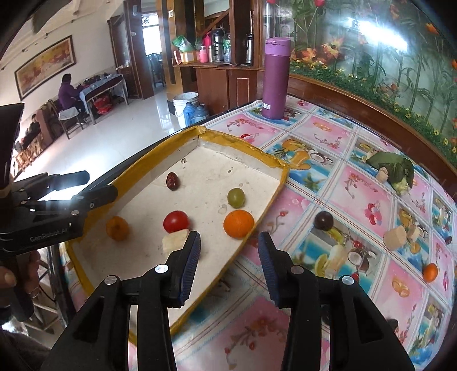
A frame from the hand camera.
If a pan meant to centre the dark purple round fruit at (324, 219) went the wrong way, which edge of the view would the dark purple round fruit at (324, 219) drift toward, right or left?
right

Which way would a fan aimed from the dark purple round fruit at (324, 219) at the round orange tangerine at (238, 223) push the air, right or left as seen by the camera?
left

